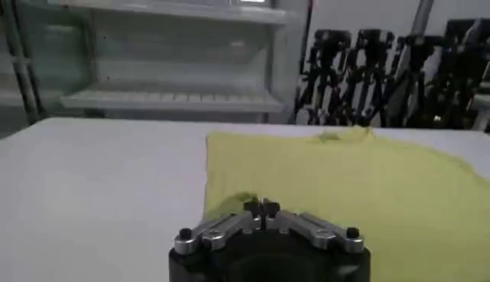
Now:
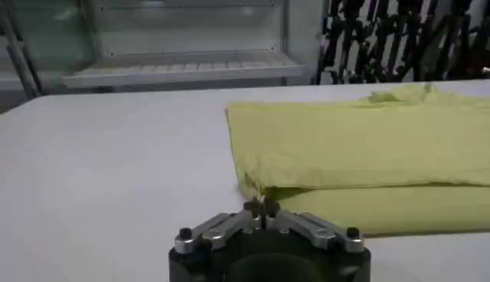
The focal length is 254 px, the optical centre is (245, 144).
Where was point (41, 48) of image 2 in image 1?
[45, 70]
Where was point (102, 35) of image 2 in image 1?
[101, 61]
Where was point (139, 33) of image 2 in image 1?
[136, 62]
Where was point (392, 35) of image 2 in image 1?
[361, 83]
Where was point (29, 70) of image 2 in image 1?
[32, 89]
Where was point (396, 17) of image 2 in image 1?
[364, 68]
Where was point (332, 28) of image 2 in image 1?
[310, 72]
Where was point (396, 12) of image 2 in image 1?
[364, 64]
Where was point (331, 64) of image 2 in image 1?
[310, 102]
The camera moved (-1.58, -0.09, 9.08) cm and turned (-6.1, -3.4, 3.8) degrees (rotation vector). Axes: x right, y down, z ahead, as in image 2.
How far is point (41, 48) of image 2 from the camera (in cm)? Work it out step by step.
In image 1: (45, 70)
Lens distortion: small
Corrected for the turn = (45, 70) rotated by (6.1, 3.4, -3.8) degrees = (57, 57)
Parallax in x = 57 - 41 = 16 px
Pixels from centre = 57 - 245 = -188 px
Depth = (focal length * move right - pixels from centre * move ahead) / parallax = (254 * (-1.58) - (-188) * 9.08) / 16 = (-401.32 - (-1707.04)) / 16 = 1305.72 / 16 = 81.6 cm
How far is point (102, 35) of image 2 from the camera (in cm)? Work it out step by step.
In image 1: (101, 61)
Lens distortion: small
Corrected for the turn = (101, 61) rotated by (6.1, 3.4, -3.8) degrees = (109, 43)
Parallax in y = 43 - 35 = 8 px, too small to triangulate
Estimated depth ~ 116.5 cm
